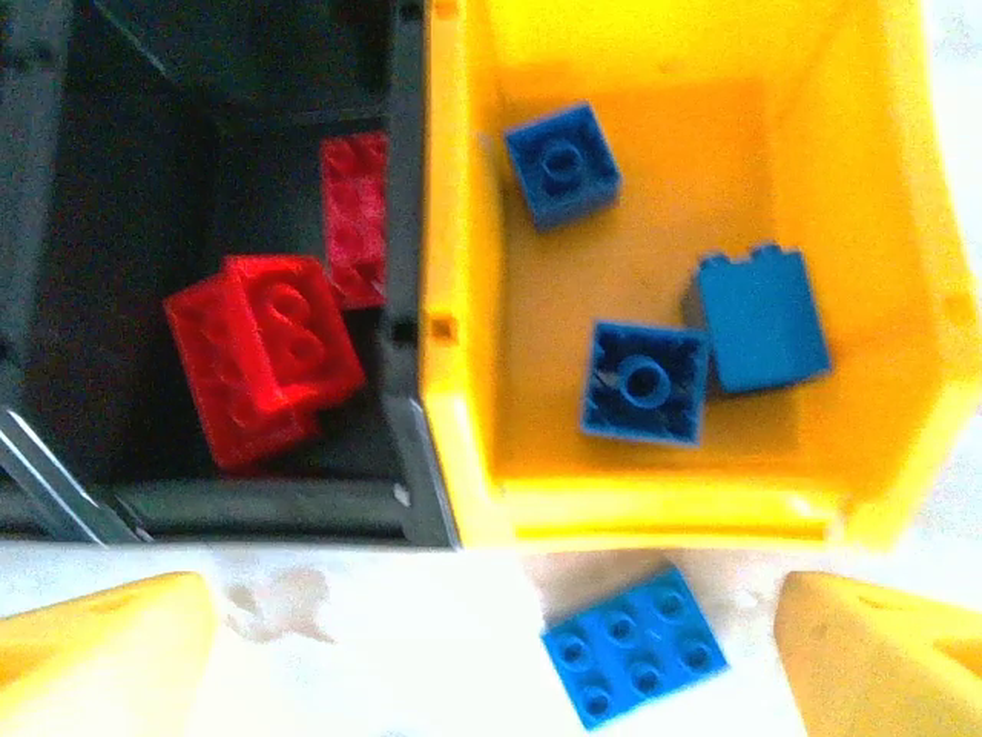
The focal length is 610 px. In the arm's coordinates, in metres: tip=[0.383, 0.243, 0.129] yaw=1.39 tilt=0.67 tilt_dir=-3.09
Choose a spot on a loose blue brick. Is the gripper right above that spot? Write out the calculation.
Loose blue brick: pixel (632, 665)
Spot straight below the gripper: (544, 554)
Offset right in the picture ≈ 0.024 m
Offset up in the picture ≈ -0.033 m
Picture right, in the arm's axes = (cos(yaw), sin(yaw)) = (cos(1.39), sin(1.39)) = (0.180, 0.984)
Picture up, in the arm's axes = (-sin(yaw), cos(yaw)) = (-0.984, 0.180)
Move = offset right * picture right + offset up * picture up = 0.024 * (0.180, 0.984) + (-0.033) * (-0.984, 0.180) = (0.037, 0.018) m
New position = tip + move = (0.383, 0.243) + (0.037, 0.018) = (0.420, 0.261) m
Distance to move = sqrt(0.037^2 + 0.018^2) = 0.041 m
Lined up (within 0.02 m)? 0.041 >= 0.02, so no
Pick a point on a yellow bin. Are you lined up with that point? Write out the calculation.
Yellow bin: pixel (462, 307)
Spot straight below the gripper: (544, 554)
Offset right in the picture ≈ -0.015 m
Offset up in the picture ≈ 0.060 m
Picture right, in the arm's axes = (cos(yaw), sin(yaw)) = (cos(1.39), sin(1.39)) = (0.180, 0.984)
Picture up, in the arm's axes = (-sin(yaw), cos(yaw)) = (-0.984, 0.180)
Move = offset right * picture right + offset up * picture up = -0.015 * (0.180, 0.984) + 0.060 * (-0.984, 0.180) = (-0.062, -0.004) m
New position = tip + move = (0.383, 0.243) + (-0.062, -0.004) = (0.321, 0.239) m
Distance to move = sqrt((-0.062)^2 + (-0.004)^2) = 0.062 m
Lined up (within 0.02 m)? 0.062 >= 0.02, so no
